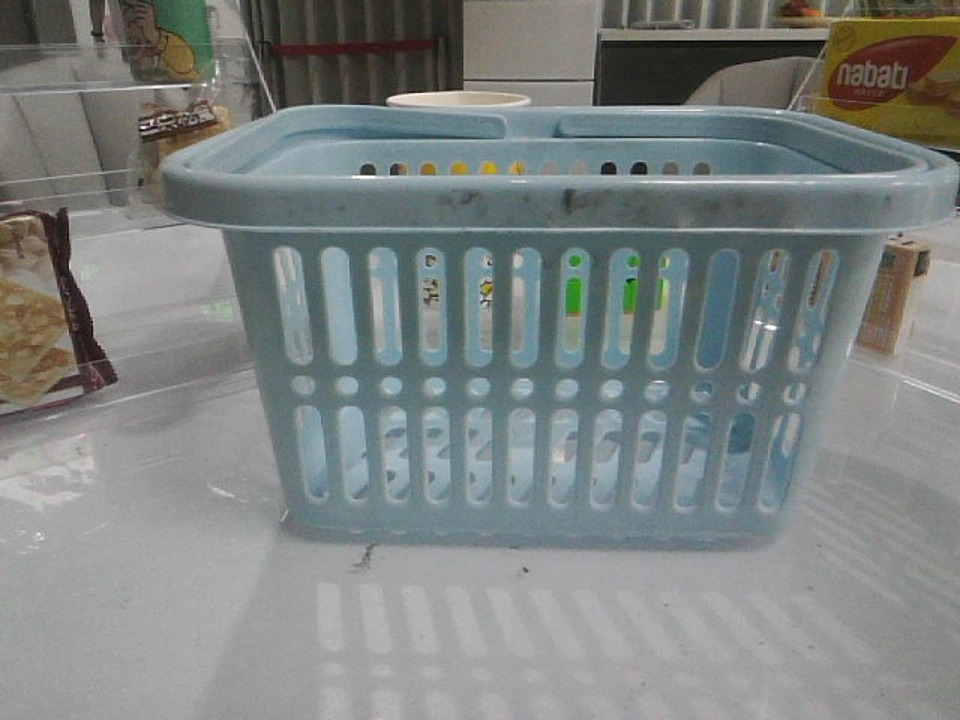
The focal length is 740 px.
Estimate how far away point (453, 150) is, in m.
0.465
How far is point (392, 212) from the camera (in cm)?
26.4
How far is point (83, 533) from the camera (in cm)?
37.1
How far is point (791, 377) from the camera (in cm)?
31.0
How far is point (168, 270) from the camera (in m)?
0.767
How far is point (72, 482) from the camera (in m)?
0.411
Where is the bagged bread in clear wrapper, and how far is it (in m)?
(165, 129), 0.543 m
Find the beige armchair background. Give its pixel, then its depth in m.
(782, 84), 1.630 m
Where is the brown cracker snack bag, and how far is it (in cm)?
(50, 347), 47.1 cm
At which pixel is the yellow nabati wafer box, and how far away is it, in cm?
(899, 78), 58.8 cm
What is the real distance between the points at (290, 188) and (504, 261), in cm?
8.5
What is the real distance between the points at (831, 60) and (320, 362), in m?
0.546
